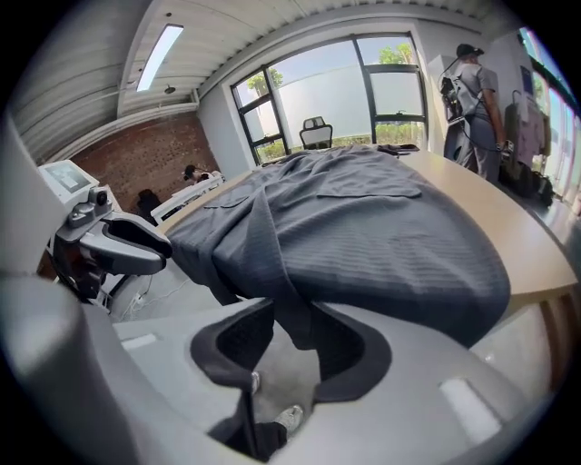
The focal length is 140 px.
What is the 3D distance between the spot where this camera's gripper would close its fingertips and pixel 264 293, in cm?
2.5

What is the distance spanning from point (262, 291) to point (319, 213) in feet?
0.321

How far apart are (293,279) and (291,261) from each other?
0.050ft

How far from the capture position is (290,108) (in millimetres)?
2079

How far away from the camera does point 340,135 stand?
81.97 inches

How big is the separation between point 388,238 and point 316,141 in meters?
2.248

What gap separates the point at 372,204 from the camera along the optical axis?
14.4cm

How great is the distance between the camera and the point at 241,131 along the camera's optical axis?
255.1 cm

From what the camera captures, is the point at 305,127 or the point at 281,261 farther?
the point at 305,127

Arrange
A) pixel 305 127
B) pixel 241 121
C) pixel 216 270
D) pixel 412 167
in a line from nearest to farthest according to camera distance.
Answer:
pixel 216 270 → pixel 412 167 → pixel 305 127 → pixel 241 121

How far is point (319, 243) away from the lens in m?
0.119

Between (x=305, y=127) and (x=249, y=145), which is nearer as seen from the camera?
(x=305, y=127)

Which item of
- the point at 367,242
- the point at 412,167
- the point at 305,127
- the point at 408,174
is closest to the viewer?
the point at 367,242

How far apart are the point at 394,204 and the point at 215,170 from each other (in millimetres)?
4134

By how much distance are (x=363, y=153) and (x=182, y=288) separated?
2.003 m

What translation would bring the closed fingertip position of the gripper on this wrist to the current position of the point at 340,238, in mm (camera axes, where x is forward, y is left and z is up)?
(10, -50, 48)

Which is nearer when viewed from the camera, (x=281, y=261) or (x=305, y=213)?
(x=281, y=261)

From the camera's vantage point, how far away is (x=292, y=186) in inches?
8.96

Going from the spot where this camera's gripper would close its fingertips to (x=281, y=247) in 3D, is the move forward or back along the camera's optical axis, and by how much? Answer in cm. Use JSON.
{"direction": "forward", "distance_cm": 2.2}

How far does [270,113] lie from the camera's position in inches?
88.40

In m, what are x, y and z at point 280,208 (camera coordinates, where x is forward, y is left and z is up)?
(0.190, 0.016, 0.034)

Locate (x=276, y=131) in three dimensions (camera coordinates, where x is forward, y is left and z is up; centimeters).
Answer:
(247.0, 32.0, 212.6)

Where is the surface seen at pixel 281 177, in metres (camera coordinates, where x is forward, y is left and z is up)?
(0.351, 0.026, 0.148)

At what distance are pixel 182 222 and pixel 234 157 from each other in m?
3.362

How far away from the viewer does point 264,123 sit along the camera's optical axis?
2430 millimetres

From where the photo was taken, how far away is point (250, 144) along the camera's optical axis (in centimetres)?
281.3

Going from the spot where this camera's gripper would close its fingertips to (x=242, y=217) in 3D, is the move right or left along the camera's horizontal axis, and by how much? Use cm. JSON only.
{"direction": "left", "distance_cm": 7.1}
